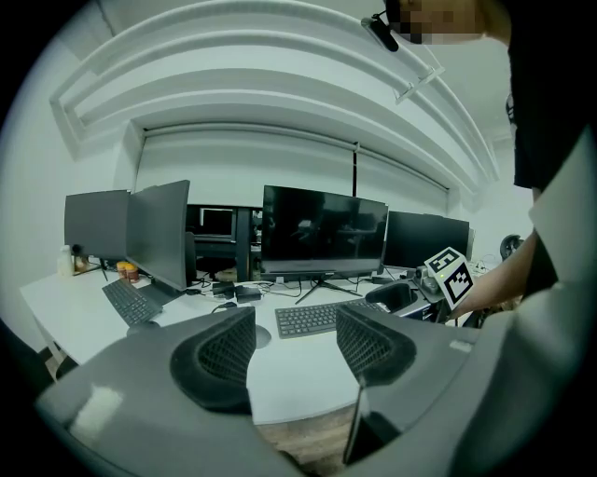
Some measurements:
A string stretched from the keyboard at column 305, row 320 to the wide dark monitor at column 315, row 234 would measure three hundred thirty-five millimetres.
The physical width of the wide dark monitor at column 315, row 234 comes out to three hundred fifty-nine millimetres.
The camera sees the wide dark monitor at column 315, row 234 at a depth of five hundred eighty-five millimetres.
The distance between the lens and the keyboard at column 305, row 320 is four hundred twenty-seven millimetres.
